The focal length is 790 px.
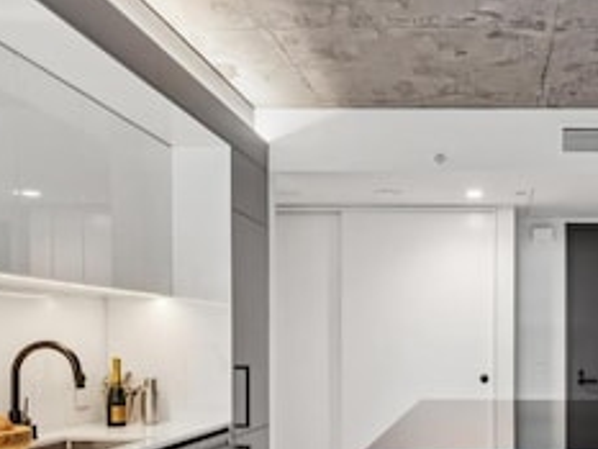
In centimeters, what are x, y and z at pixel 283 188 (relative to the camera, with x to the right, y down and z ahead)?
(-6, -19, 493)

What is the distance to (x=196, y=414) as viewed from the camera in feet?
12.6

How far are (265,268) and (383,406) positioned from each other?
1.45 meters

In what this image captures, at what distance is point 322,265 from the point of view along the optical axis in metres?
5.56

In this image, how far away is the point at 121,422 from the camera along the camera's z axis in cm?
369

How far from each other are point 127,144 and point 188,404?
1196 millimetres

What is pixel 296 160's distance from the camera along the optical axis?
4.60 meters

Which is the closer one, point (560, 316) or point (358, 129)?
point (358, 129)

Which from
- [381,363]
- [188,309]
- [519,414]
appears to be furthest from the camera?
[381,363]

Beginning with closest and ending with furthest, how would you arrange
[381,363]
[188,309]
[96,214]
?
[96,214] → [188,309] → [381,363]

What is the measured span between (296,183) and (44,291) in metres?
1.79

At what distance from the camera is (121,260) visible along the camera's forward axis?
3.44 m

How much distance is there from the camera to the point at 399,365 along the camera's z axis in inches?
208

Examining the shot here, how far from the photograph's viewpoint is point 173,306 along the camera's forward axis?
3.96m

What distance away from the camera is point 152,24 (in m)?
3.49

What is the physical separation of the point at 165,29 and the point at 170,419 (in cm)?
172

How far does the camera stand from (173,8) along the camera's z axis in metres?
3.42

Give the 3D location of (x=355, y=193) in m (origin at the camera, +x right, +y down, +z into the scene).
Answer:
(0.37, -0.18, 5.02)

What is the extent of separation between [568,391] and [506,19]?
3358mm

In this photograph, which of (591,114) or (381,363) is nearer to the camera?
(591,114)

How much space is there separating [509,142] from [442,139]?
1.21ft

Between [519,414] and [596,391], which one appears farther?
[596,391]

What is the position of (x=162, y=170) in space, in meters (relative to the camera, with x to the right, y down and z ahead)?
(-0.58, -0.22, 3.97)
